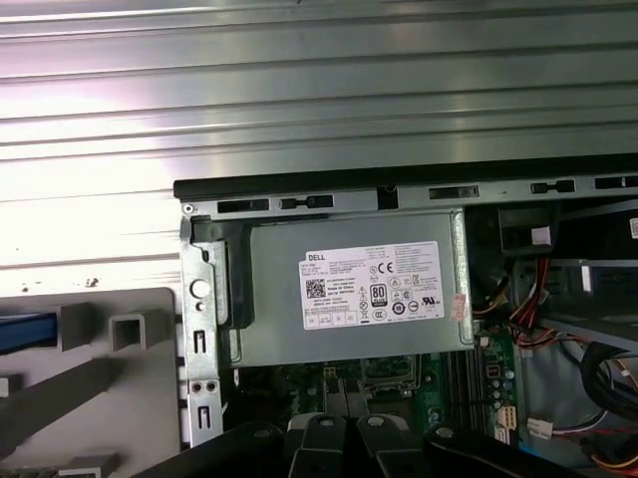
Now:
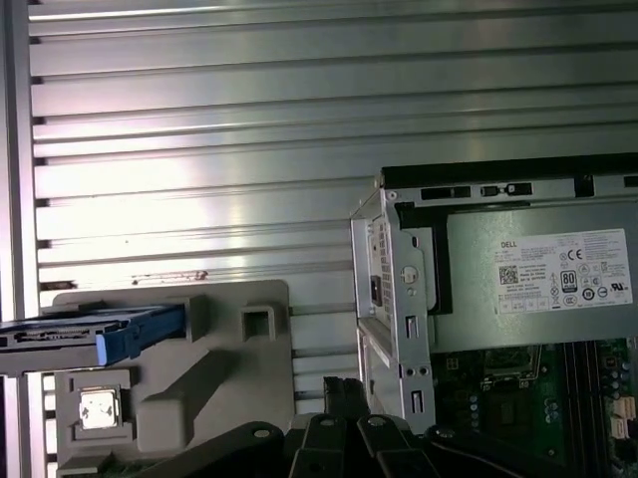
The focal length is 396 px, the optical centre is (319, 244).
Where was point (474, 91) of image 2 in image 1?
[366, 96]
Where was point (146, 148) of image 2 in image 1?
[35, 156]
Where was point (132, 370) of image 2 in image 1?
[11, 379]
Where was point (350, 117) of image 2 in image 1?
[240, 123]
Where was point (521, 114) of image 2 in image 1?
[414, 119]
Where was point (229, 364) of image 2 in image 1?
[114, 372]
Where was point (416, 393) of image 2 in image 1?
[203, 409]
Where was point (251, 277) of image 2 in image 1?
[143, 284]
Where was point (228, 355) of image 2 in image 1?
[113, 362]
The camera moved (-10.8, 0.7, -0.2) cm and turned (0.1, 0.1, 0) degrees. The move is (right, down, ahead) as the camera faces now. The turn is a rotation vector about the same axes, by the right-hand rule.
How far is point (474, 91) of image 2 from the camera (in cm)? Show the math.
Match in image 1: (366, 96)
Lens distortion: small
With the camera's turn undone = (366, 96) rotated by (-0.1, -0.1, 0) degrees = (365, 97)
Disparity in x = 365 - 474 = -109 px
Pixels from centre = 365 - 319 = 46 px
Depth = (focal length · move right - pixels from centre · move ahead) / disparity = (396 · (-10.8) - 46 · (-0.2)) / (-109) = (-4276.8 - (-9.2)) / (-109) = -4267.6 / (-109) = 39.2 cm
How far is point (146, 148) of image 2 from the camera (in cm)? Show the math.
Match in image 1: (35, 156)
Lens distortion: small
With the camera's turn undone = (35, 156) rotated by (-0.1, -0.1, 0) degrees = (34, 157)
Disparity in x = 34 - 146 = -112 px
Pixels from centre = 34 - 319 = -285 px
Depth = (focal length · move right - pixels from centre · move ahead) / disparity = (396 · (-10.8) - (-285) · (-0.2)) / (-112) = (-4276.8 - 57) / (-112) = -4333.8 / (-112) = 38.7 cm
